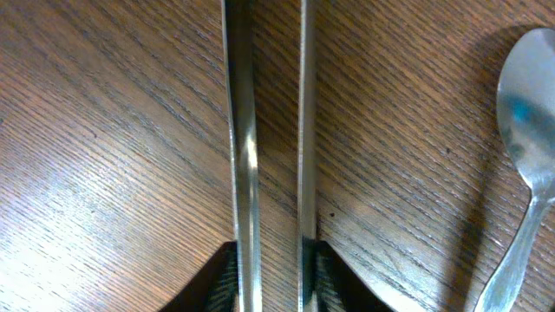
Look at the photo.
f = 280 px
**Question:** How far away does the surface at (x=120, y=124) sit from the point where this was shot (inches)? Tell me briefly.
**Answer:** About 4 in.

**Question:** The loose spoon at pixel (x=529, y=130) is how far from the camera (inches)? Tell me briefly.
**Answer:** 3 in or so.

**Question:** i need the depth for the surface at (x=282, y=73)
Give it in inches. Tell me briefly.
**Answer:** It's roughly 3 in from the lens.

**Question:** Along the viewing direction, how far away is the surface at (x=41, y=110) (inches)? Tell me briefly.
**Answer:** It's roughly 4 in from the lens.

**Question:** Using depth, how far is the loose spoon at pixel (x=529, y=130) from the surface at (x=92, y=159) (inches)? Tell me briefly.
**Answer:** approx 6 in

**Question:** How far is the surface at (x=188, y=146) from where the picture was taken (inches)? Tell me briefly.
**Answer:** 4 in or so.

